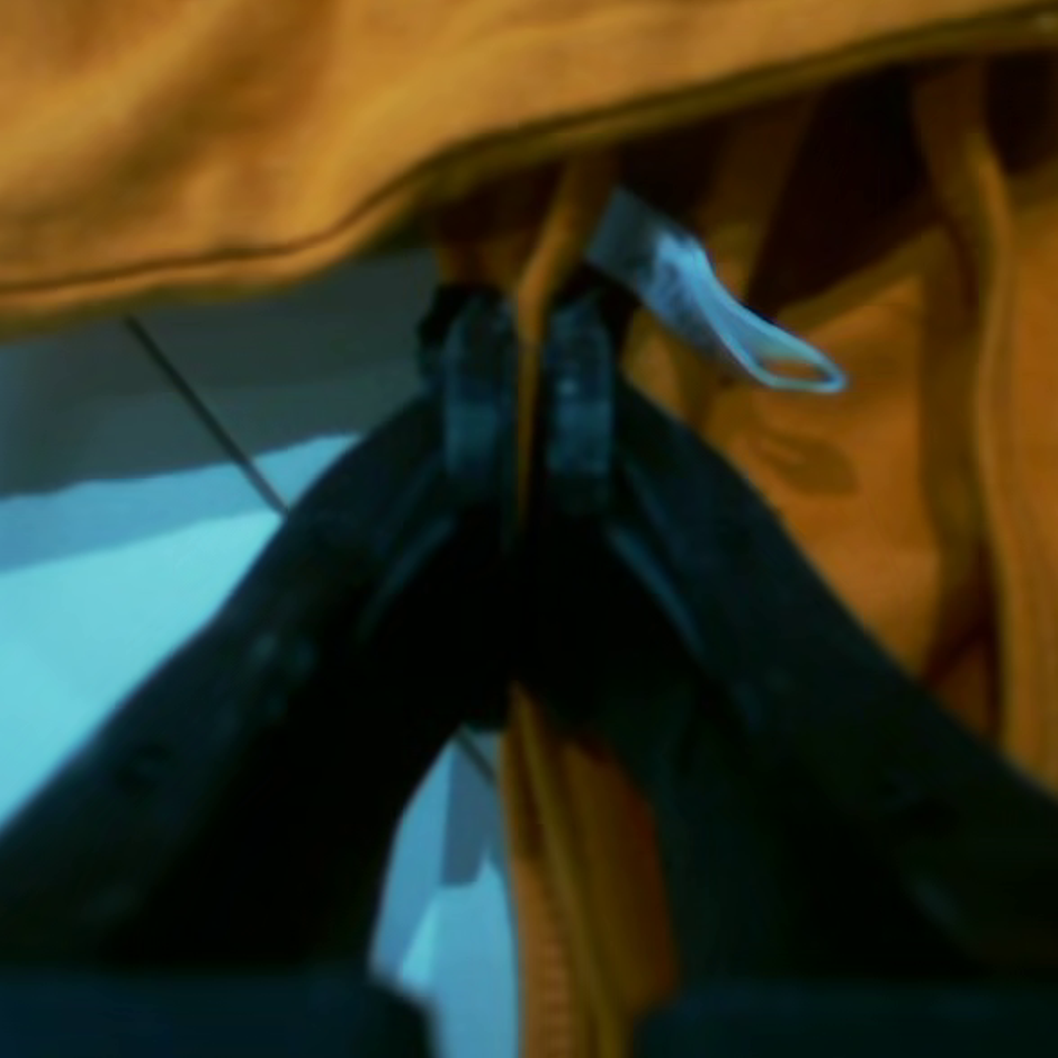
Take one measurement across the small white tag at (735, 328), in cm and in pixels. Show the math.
Real span ≈ 3.4 cm
Opposite edges: (601, 216), (810, 391)
Span in the image = √((810 - 601)² + (391 - 216)²) = 273 px
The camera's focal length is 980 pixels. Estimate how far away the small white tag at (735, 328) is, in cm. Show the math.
Depth = focal length × real span / span in the image = 980 × 3.4 / 273 = 12.2 cm
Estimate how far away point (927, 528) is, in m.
0.120
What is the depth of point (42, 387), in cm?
13.2
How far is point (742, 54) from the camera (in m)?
0.106
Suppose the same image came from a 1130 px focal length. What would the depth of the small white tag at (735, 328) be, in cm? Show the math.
Depth = focal length × real span / span in the image = 1130 × 3.4 / 273 = 14.1 cm
